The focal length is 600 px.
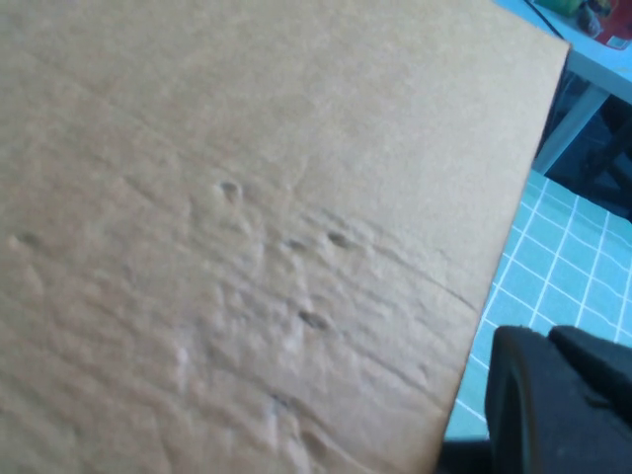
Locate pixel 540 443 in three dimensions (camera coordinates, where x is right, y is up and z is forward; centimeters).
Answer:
(2.7, -2.5, 7.5)

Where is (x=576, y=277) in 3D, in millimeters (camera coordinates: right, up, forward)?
(295, -42, 696)

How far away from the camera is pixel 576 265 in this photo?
0.709m

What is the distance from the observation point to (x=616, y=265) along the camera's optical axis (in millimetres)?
730

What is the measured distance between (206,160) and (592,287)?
0.670 metres

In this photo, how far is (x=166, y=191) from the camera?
109 millimetres

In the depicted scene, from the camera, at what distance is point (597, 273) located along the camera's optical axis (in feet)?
2.336

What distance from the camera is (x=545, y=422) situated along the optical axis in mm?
80

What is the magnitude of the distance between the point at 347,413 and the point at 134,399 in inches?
1.23

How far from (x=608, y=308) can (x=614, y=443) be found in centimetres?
67.3

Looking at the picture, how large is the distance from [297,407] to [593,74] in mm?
1009

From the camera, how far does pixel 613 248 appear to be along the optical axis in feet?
2.462

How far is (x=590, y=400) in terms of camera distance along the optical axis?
87 millimetres

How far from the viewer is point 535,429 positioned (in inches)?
3.10

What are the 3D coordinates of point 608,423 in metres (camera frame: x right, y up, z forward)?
(0.039, -0.024, 0.081)

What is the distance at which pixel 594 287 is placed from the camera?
695 millimetres

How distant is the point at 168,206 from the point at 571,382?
72 millimetres
